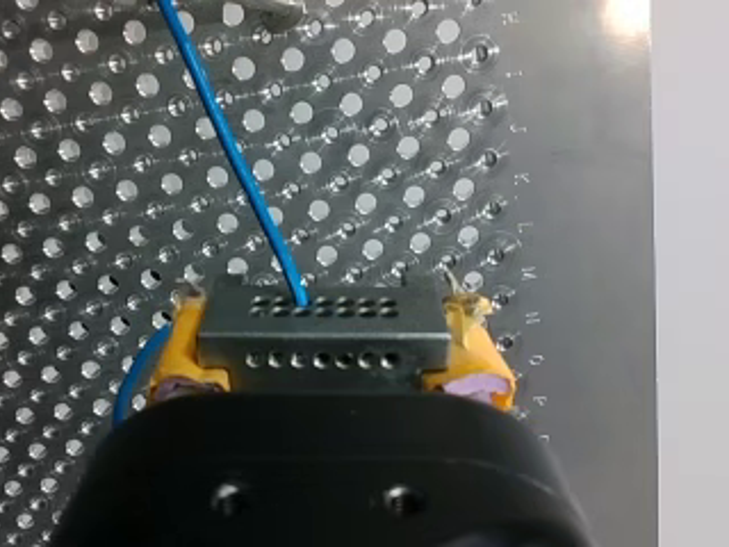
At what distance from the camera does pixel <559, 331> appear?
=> 32.8 cm
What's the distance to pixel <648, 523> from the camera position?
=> 35.7 cm
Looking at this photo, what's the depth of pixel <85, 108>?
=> 30.8 cm
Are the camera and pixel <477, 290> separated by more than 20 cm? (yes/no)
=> yes
